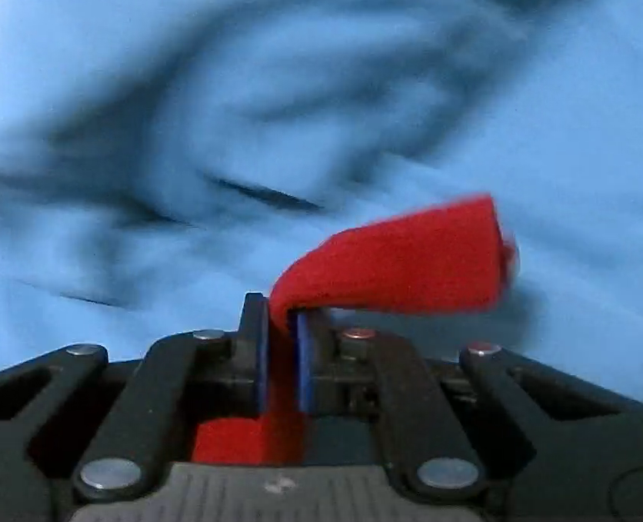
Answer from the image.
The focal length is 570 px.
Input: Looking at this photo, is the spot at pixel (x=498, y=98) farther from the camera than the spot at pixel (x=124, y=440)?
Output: yes
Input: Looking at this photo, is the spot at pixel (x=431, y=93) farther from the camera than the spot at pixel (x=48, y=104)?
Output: yes
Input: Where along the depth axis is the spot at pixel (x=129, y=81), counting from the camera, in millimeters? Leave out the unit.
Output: 245
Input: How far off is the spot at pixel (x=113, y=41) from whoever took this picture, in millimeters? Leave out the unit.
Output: 230
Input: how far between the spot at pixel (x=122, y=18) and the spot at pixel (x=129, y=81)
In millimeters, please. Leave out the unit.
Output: 30
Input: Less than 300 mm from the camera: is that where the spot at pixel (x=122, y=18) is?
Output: yes
